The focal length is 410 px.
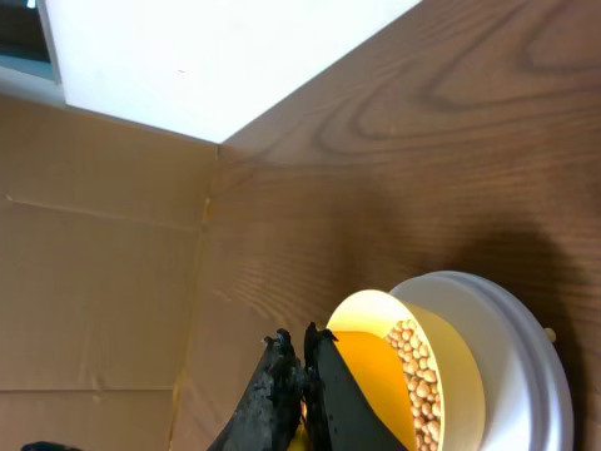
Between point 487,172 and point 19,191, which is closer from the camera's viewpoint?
point 487,172

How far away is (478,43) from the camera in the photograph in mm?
322

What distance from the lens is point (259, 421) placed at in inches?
2.41

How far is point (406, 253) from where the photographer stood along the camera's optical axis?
0.355 meters

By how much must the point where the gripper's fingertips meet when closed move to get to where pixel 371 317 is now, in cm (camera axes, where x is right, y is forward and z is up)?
(5.0, 17.9, -2.7)

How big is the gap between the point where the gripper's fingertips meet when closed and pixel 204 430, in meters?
0.745

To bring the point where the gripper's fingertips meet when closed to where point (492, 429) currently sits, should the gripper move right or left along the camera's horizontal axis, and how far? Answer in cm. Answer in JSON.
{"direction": "right", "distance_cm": 10.5}

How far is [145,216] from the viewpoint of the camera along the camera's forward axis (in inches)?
36.40

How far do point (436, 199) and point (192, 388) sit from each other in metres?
0.710

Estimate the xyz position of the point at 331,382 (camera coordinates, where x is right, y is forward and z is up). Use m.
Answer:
(0.005, 0.071, -0.027)

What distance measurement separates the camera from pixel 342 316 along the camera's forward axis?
0.278 meters

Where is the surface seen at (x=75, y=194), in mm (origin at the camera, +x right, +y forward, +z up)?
(-485, 859, 66)

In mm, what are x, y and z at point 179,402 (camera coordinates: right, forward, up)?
(-274, 910, -401)

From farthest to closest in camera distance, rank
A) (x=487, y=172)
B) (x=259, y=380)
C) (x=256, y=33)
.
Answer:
(x=256, y=33)
(x=487, y=172)
(x=259, y=380)

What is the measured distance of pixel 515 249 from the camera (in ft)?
0.872

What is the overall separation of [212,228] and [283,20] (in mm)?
549

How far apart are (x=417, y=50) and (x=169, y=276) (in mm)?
752

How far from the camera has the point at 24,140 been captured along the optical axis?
2.682 feet

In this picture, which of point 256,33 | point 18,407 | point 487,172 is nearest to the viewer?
point 487,172

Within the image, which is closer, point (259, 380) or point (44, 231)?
point (259, 380)

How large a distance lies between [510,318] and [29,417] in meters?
0.958

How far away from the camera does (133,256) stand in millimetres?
910

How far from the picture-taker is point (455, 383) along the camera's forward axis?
20.3 cm

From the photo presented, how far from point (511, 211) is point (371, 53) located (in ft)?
0.886

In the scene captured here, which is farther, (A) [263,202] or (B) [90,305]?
(B) [90,305]

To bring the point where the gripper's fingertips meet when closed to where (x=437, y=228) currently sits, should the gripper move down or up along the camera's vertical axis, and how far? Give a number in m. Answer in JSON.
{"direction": "up", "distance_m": 0.032}

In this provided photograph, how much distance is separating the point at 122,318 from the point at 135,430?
258 millimetres
